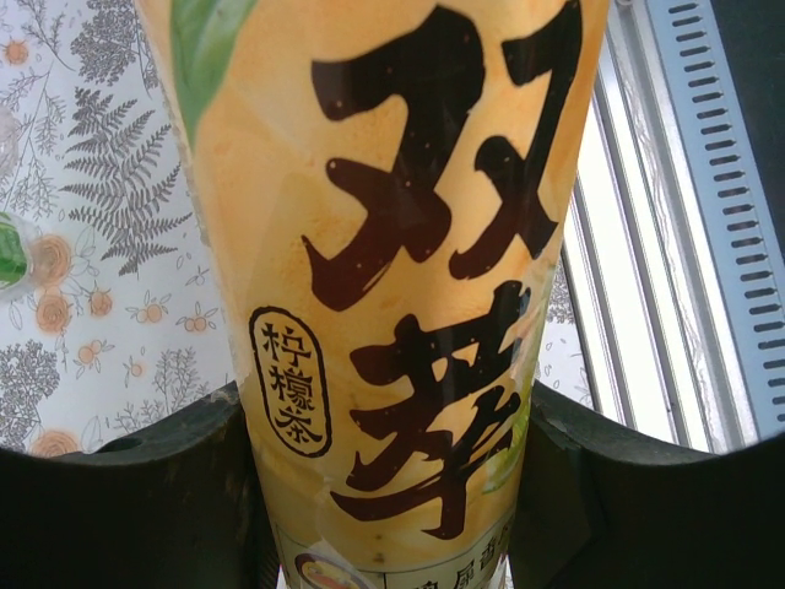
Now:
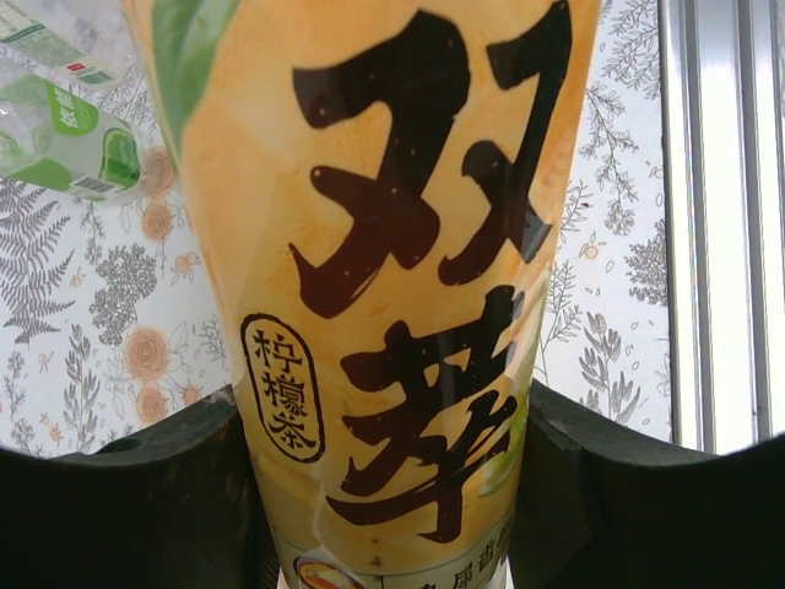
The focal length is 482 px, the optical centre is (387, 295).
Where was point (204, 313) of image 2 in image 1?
[116, 404]
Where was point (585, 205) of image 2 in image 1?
hidden
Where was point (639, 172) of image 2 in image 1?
hidden
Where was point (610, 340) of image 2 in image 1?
hidden
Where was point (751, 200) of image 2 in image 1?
[628, 215]
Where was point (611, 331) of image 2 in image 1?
hidden
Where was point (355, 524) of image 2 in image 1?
moved
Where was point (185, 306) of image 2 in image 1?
[95, 398]
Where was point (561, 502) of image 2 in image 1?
on the gripper
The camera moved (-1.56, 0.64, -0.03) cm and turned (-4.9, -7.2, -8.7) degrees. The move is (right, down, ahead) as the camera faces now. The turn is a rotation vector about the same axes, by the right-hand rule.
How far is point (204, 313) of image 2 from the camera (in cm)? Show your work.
Same point in image 1: (116, 404)
Lens distortion: small
With the camera's turn undone = (116, 404) rotated by (4.9, 7.2, 8.7) degrees = (184, 322)
Disparity in x = 184 − 204 = -20 px
Pixels from centre = 184 − 387 = -203 px
Depth = (focal length × move right − pixels from centre × move ahead) / disparity = (482 × (-1.56) − (-203) × (-0.03)) / (-20) = (-751.92 − 6.09) / (-20) = -758.01 / (-20) = 37.9 cm
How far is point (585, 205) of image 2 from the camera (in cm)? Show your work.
Same point in image 1: hidden, so can't triangulate
Estimated depth ≈ 31.0 cm
